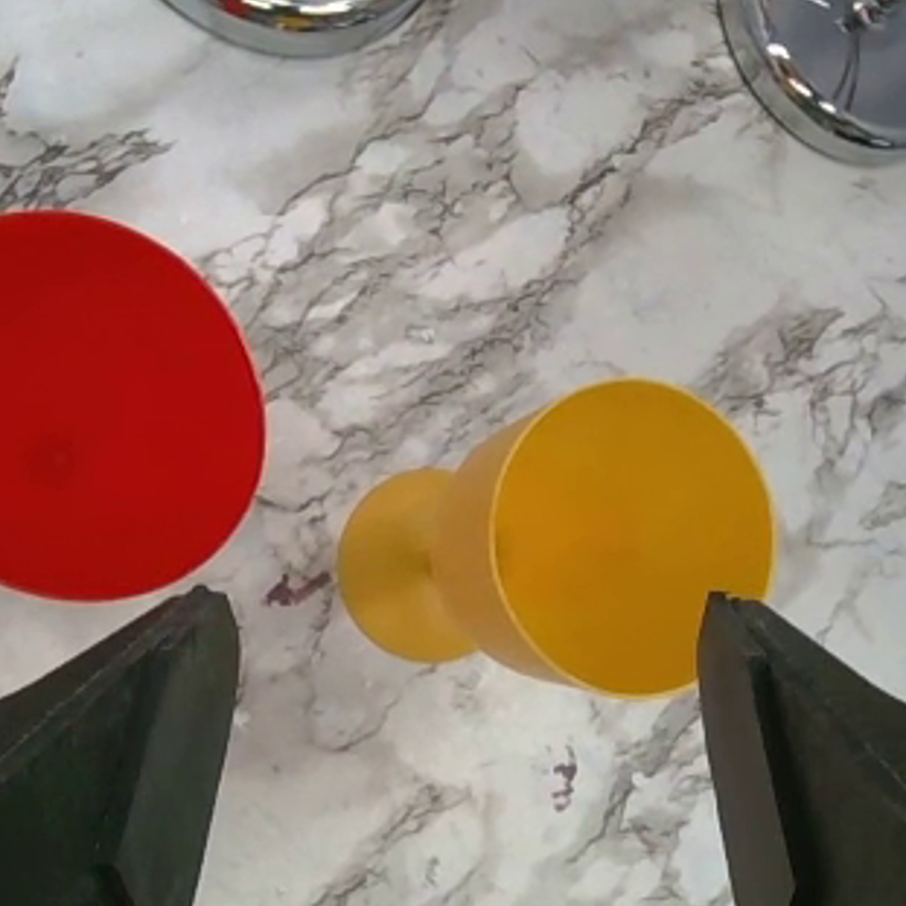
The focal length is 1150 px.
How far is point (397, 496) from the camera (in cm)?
44.0
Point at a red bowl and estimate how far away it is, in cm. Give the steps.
Location: (56, 385)
Opposite edges: (59, 211), (59, 598)
Size in pixels = 598 - 211 = 387 px
Physical size: about 8.3 cm
Distance from the camera = focal length * physical size / size in pixels = 1150 * 8.3 / 387 = 24.7 cm
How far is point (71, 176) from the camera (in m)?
0.405
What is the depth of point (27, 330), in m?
0.251
